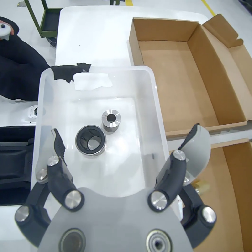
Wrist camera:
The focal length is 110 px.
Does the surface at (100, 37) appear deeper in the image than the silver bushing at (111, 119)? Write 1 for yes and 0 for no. 1
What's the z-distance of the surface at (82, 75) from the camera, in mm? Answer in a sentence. In this image, the depth of the surface at (82, 75) is roughly 201 mm.
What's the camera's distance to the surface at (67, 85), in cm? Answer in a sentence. The camera sees the surface at (67, 85) at a depth of 22 cm.
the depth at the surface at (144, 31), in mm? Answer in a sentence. The distance from the camera to the surface at (144, 31) is 311 mm.
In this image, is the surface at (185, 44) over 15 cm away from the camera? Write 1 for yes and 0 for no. 1
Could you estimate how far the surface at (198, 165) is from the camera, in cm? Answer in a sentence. Relative to the camera, the surface at (198, 165) sits at a depth of 8 cm.
